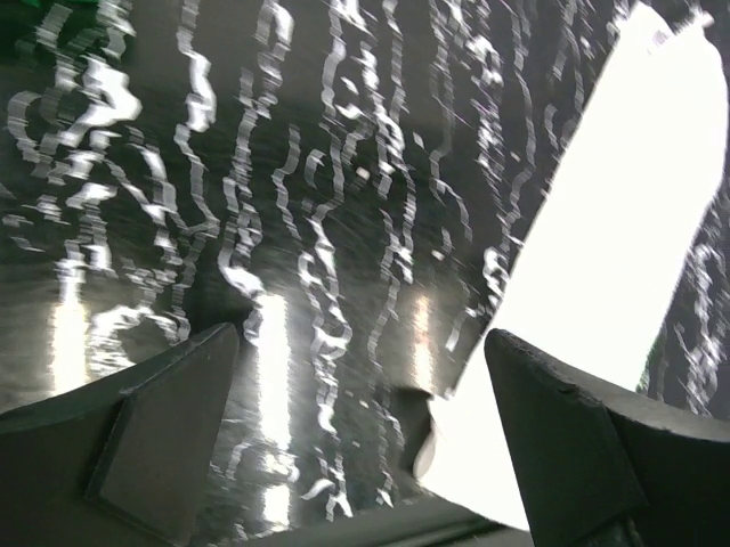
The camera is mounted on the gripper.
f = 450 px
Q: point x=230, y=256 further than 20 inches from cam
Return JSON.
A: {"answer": false}
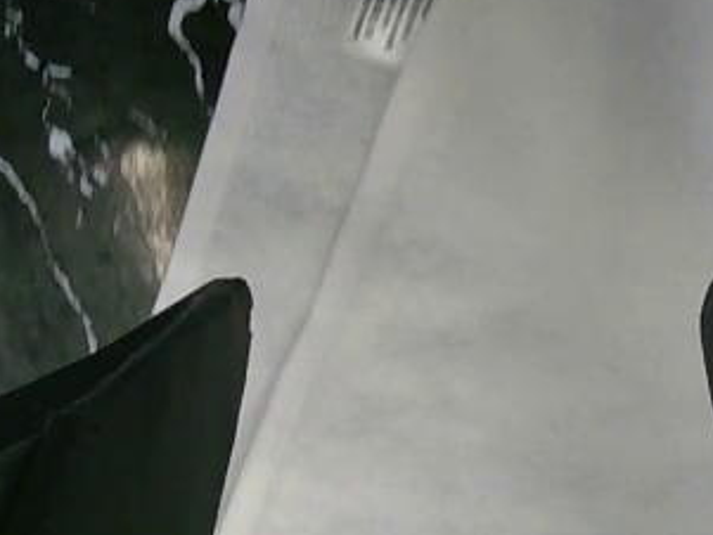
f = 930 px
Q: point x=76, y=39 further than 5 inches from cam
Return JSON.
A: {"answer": true}
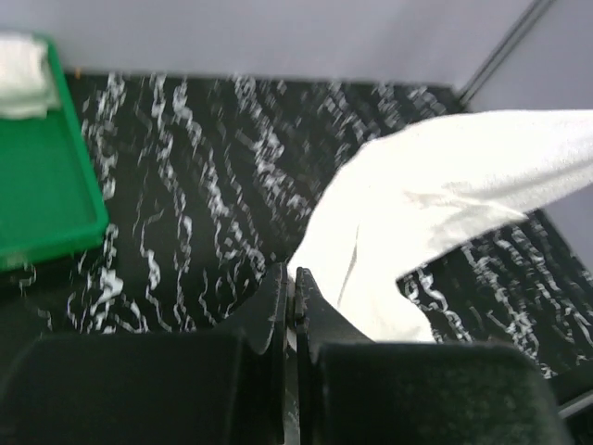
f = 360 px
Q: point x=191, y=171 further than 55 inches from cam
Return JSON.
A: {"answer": false}
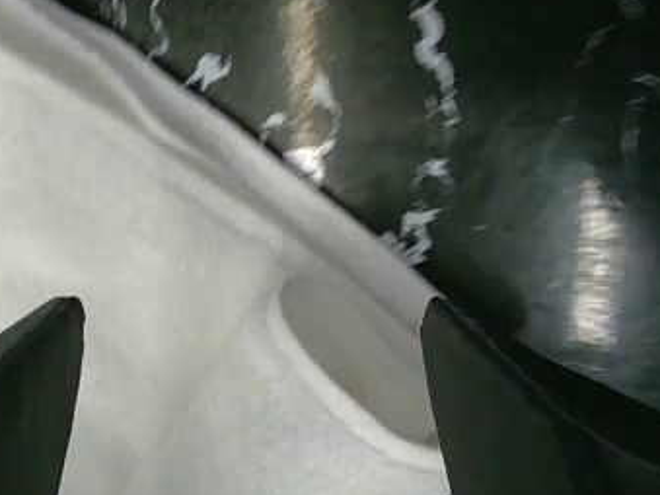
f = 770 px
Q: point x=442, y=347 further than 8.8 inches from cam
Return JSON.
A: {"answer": false}
